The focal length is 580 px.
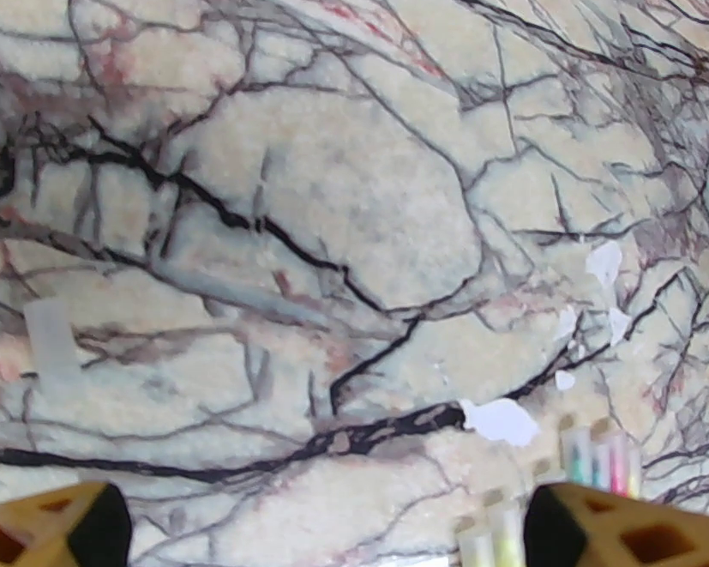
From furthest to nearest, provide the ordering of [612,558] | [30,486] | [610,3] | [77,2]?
[610,3], [77,2], [30,486], [612,558]

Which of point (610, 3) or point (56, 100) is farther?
point (610, 3)

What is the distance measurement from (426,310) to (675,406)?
21.3cm

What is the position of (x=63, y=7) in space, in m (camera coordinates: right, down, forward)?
(-0.117, -0.109, 0.188)

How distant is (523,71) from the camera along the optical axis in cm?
29.4

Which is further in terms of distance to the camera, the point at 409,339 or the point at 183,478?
the point at 409,339

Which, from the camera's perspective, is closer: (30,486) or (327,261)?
(30,486)

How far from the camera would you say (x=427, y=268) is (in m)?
0.248

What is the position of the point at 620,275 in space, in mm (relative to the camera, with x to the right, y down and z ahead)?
(156, -2, 309)

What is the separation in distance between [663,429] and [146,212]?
0.322 meters

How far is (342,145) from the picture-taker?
0.777ft

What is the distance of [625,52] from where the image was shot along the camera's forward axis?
0.350 meters

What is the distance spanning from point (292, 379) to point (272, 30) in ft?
0.479

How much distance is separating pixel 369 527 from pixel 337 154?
0.514 feet

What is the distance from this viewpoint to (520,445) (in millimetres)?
262

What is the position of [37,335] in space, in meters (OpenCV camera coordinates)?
(-0.109, 0.020, 0.175)

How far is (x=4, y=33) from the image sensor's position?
0.176 metres

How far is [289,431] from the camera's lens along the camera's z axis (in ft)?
0.697

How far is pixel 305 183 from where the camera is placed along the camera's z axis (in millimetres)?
227

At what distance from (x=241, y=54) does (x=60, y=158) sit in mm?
86

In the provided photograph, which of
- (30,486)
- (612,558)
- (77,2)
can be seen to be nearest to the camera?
(612,558)

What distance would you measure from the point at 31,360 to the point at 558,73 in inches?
12.17

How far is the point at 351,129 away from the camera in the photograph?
239mm
